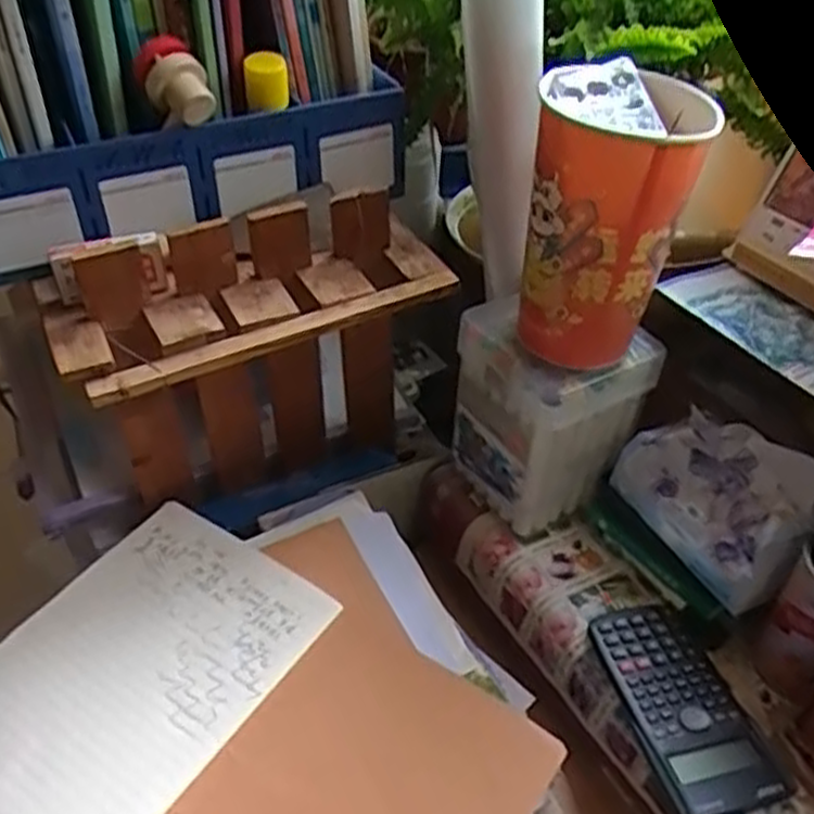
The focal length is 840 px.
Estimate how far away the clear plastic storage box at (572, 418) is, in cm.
68.0
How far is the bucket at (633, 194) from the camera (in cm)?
57.0
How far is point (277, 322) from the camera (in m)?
0.579
